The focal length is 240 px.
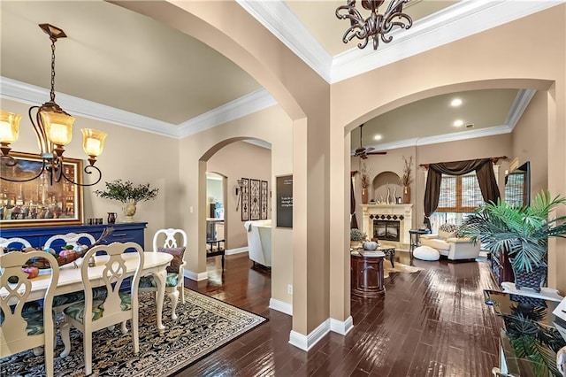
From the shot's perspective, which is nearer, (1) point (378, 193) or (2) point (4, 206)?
(2) point (4, 206)

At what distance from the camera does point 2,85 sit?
3.22 m

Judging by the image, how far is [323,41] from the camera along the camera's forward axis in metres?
2.49

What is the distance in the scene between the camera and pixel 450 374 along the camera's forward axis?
2051 mm

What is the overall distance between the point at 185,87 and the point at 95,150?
1.43 m

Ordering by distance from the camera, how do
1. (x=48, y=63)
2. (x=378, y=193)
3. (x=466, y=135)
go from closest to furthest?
(x=48, y=63) → (x=466, y=135) → (x=378, y=193)

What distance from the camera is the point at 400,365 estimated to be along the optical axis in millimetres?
2170

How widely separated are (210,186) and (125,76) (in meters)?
7.23

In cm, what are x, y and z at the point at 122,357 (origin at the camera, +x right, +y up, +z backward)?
(-149, -157, -227)

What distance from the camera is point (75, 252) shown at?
96.7 inches

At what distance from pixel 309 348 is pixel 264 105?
3116 mm

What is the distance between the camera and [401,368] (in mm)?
2137

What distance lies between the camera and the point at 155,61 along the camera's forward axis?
2832 mm

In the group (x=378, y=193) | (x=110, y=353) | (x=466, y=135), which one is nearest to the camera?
(x=110, y=353)

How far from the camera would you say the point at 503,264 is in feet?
12.7

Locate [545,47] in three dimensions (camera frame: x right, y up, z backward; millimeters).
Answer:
(1958, 1053, -1824)

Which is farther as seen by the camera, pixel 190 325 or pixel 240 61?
pixel 190 325

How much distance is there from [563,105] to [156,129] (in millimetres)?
5455

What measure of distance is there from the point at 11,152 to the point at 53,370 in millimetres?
2901

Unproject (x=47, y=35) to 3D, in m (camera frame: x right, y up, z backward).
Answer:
(-2.30, 1.49, -2.39)

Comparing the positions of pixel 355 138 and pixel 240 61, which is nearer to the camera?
pixel 240 61

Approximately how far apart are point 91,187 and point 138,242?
116 centimetres

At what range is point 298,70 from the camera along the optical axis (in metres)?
2.40
